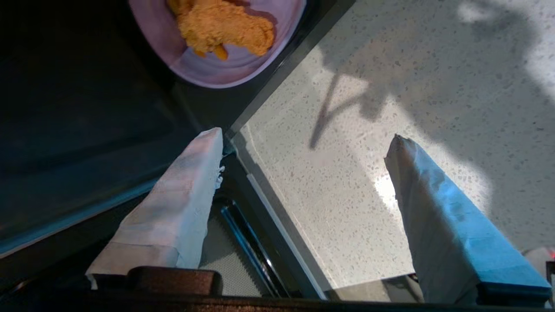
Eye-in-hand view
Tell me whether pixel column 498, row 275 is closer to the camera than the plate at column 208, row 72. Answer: yes
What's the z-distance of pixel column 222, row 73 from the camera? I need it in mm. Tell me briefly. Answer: Pixel column 222, row 73 is at a depth of 244 mm.
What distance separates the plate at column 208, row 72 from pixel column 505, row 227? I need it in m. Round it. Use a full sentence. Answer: Measured in 3D, the distance from the plate at column 208, row 72 to pixel column 505, row 227 is 0.28 m.
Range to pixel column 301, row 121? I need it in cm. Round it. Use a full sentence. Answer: The camera sees pixel column 301, row 121 at a depth of 30 cm.
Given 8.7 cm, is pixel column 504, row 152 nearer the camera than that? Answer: no
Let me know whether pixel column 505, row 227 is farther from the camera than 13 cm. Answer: yes
